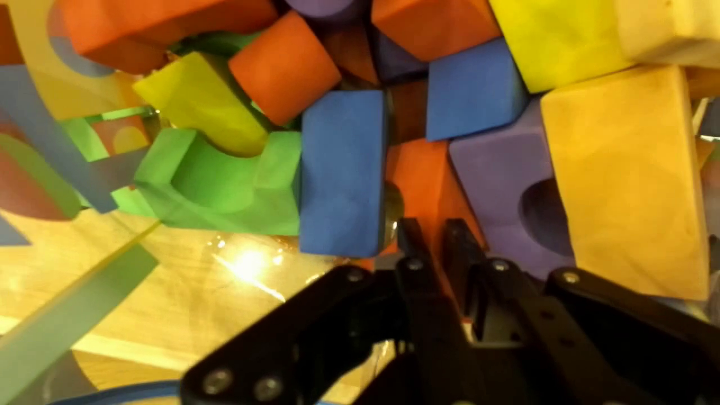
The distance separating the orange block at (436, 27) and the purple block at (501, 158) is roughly 2 inches.
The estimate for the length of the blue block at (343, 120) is 3 inches.
